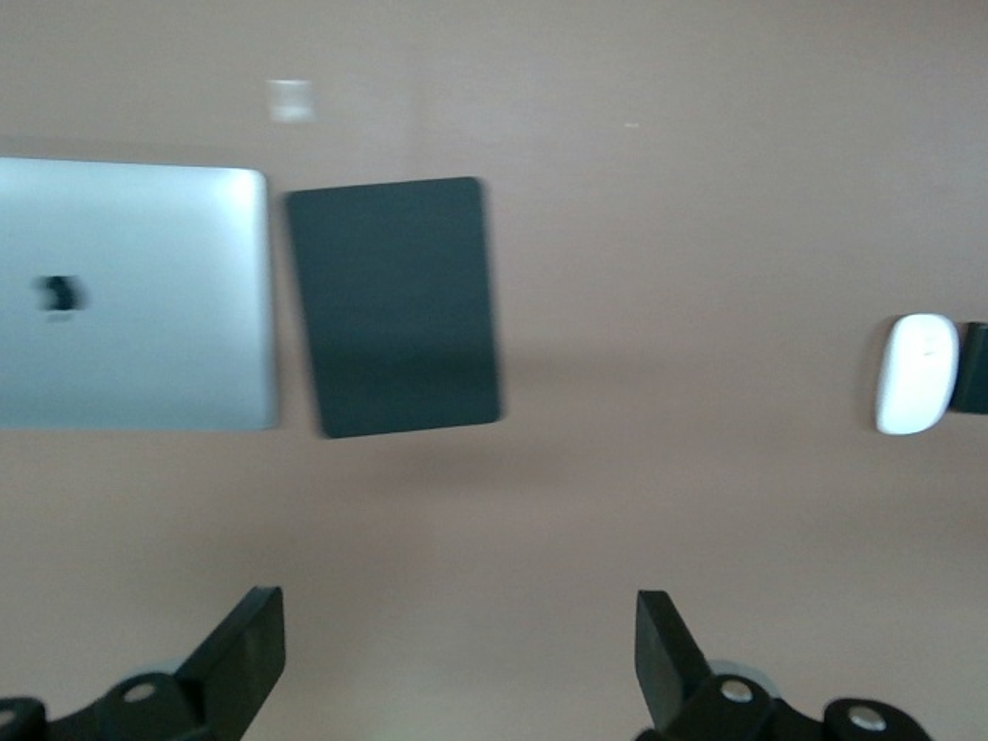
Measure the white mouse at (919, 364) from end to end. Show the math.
Actual size ≈ 11.1 cm
Endpoints: (908, 432), (928, 314)
Size in pixels = √((928 − 908)² + (432 − 314)²) = 120 px
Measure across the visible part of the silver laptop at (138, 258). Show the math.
Actual size ≈ 21.0 cm
Endpoints: (138, 164), (138, 426)
Size in pixels = 426 − 164 = 262 px
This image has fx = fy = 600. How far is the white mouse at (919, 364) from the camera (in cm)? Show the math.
Distance = focal length × actual size ÷ size in pixels = 600 × 11.1 ÷ 120 = 55.5 cm
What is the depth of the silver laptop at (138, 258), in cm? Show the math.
Distance = focal length × actual size ÷ size in pixels = 600 × 21.0 ÷ 262 = 48.1 cm
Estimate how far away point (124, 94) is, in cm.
44.5
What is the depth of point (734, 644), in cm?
60.7
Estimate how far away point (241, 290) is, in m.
0.476
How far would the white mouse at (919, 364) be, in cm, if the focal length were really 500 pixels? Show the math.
Distance = focal length × actual size ÷ size in pixels = 500 × 11.1 ÷ 120 = 46.2 cm
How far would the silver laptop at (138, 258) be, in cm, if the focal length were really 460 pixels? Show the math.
Distance = focal length × actual size ÷ size in pixels = 460 × 21.0 ÷ 262 = 36.9 cm
